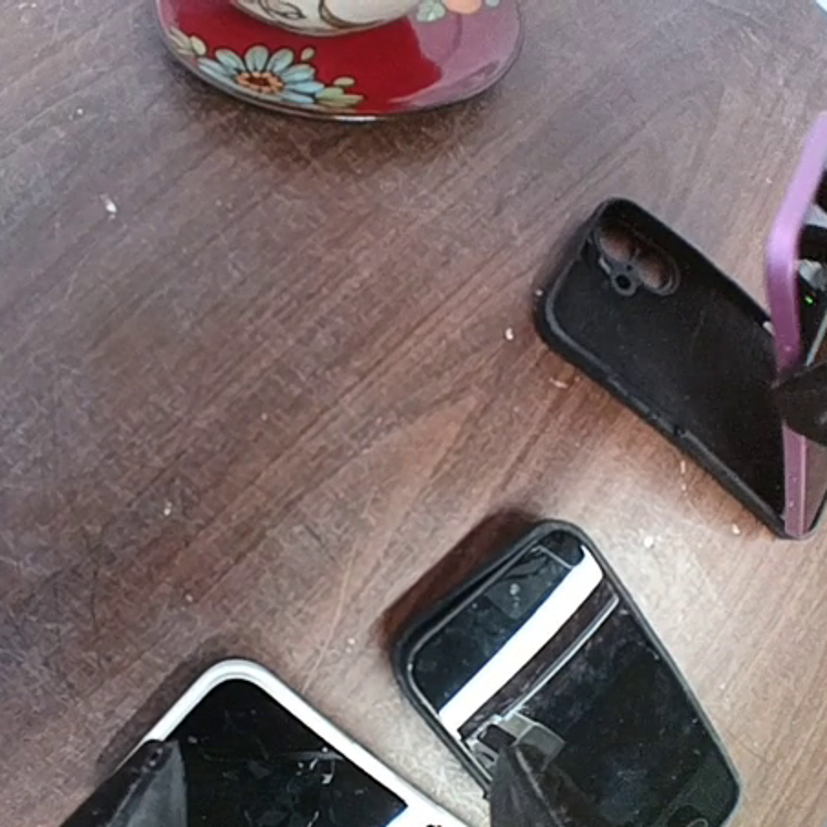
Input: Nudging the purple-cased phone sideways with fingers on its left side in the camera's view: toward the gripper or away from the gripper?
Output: away from the gripper
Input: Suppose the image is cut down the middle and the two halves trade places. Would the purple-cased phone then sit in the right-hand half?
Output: no
